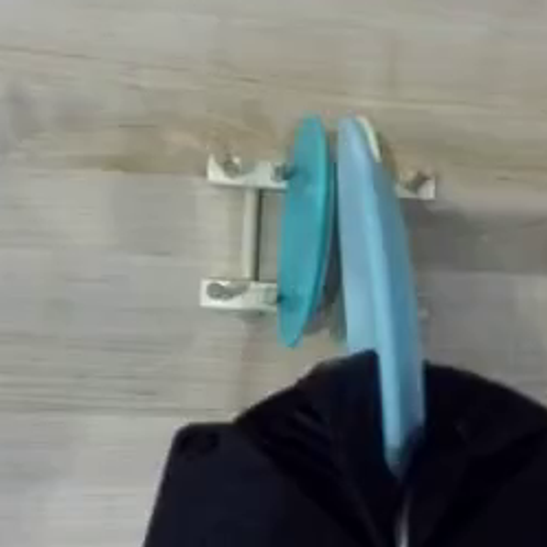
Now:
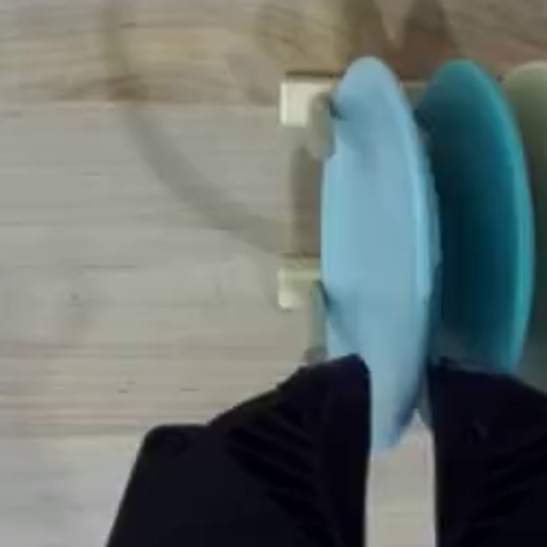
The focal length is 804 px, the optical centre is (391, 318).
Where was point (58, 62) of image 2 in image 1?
[75, 146]
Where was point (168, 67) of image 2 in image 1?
[142, 152]
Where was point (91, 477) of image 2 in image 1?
[48, 449]
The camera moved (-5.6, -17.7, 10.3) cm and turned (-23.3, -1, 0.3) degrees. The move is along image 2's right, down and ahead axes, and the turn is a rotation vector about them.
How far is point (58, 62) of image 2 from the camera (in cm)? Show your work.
In image 1: (75, 146)
Lens distortion: small
Without the rotation = (75, 146) rotated by (23.3, 1, -0.3) degrees = (29, -248)
Disparity in y = -248 - 62 = -310 px
Pixels from centre = -248 - 318 = -566 px
Depth = (focal length * move down - pixels from centre * move ahead) / disparity = (804 * (-17.7) - (-566) * 10.3) / (-310) = (-14230.8 - (-5829.8)) / (-310) = -8401 / (-310) = 27.1 cm
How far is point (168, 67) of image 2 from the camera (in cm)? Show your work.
In image 1: (142, 152)
Lens distortion: small
Without the rotation = (142, 152) rotated by (23.3, 1, -0.3) degrees = (109, -240)
Disparity in y = -240 - 67 = -307 px
Pixels from centre = -240 - 318 = -558 px
Depth = (focal length * move down - pixels from centre * move ahead) / disparity = (804 * (-17.7) - (-558) * 10.3) / (-307) = (-14230.8 - (-5747.4)) / (-307) = -8483.4 / (-307) = 27.6 cm
